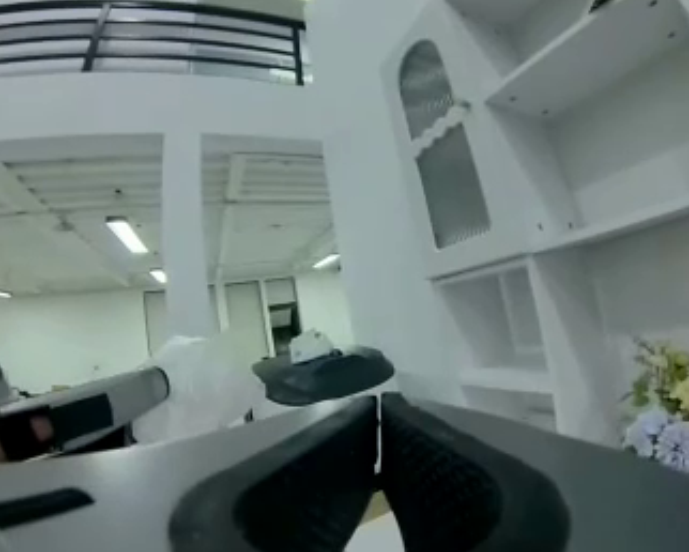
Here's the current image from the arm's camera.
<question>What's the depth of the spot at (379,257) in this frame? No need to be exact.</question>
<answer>~1.5 m.</answer>
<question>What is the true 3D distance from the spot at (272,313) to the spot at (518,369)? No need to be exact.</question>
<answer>~6.0 m.</answer>
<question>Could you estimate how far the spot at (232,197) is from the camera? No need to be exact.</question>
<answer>~2.9 m.</answer>
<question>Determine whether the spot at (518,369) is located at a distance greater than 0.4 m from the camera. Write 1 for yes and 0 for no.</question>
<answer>1</answer>
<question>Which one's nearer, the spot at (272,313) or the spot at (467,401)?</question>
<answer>The spot at (467,401).</answer>
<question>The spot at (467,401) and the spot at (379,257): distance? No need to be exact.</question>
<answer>~0.9 m.</answer>
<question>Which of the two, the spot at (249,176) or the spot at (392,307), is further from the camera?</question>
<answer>The spot at (249,176).</answer>
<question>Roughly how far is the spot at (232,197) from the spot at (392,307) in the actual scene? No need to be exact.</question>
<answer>~2.1 m.</answer>
